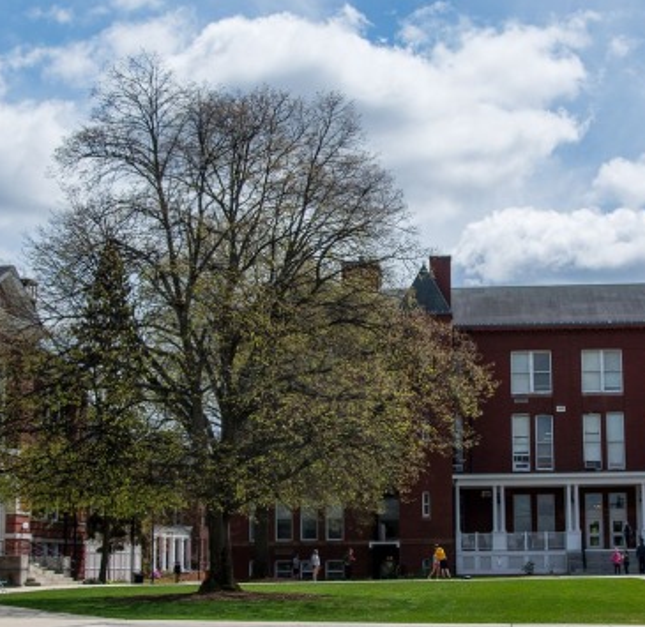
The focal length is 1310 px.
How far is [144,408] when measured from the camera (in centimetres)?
3619

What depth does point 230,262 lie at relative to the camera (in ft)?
120

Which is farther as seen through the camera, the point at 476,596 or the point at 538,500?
the point at 538,500

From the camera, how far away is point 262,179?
124 feet

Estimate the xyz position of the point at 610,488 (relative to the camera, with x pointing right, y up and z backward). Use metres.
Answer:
(16.48, -10.02, -73.95)

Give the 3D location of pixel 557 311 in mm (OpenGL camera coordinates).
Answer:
(13784, 107, -76185)

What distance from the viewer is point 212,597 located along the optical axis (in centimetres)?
3597

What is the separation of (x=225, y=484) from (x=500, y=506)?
40.7 m

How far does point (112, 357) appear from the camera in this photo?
34.0 meters

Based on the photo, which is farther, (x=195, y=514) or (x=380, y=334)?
(x=195, y=514)

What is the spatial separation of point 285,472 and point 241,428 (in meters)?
2.02

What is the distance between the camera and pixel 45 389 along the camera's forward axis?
34.3m

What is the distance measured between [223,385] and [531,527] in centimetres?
4205

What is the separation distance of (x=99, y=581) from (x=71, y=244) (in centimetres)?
3828

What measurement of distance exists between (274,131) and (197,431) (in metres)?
8.99

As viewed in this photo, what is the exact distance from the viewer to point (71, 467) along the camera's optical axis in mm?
33947

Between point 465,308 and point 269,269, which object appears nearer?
point 269,269

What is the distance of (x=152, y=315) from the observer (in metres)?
35.8

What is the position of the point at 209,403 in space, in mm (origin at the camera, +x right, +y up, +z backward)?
(-3218, -2581, -37704)

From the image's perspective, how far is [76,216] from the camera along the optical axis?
35925mm

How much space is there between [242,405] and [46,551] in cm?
3625
